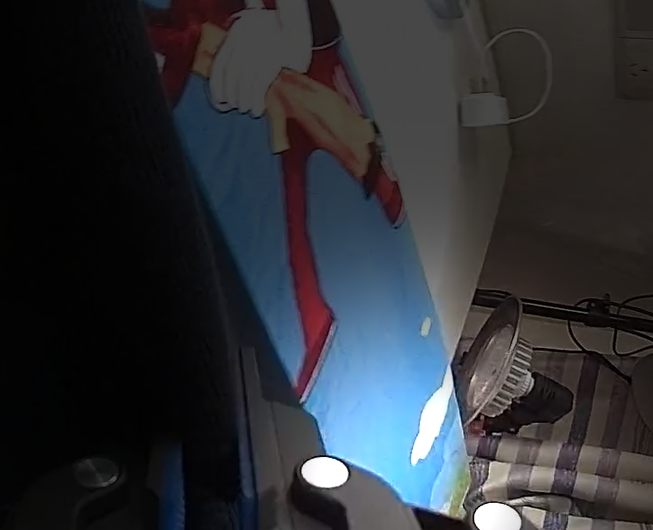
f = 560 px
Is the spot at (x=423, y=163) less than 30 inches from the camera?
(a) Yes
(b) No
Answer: (a) Yes
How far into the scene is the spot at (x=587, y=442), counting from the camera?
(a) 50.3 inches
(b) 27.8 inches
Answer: (b) 27.8 inches
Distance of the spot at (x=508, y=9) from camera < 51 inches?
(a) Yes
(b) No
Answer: (a) Yes
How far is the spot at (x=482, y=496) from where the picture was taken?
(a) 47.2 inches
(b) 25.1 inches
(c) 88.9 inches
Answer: (b) 25.1 inches
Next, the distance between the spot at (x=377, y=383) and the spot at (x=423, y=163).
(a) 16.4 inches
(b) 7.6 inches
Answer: (b) 7.6 inches
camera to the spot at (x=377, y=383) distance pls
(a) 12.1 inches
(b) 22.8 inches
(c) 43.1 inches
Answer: (a) 12.1 inches
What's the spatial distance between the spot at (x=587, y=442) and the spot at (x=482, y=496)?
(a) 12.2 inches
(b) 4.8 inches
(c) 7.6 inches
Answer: (c) 7.6 inches
